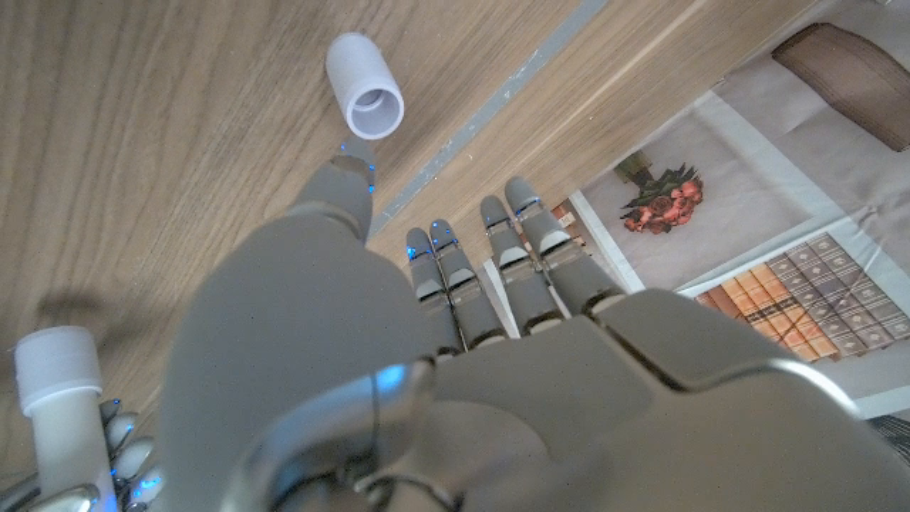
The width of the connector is 3 cm.
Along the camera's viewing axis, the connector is 16 cm out.
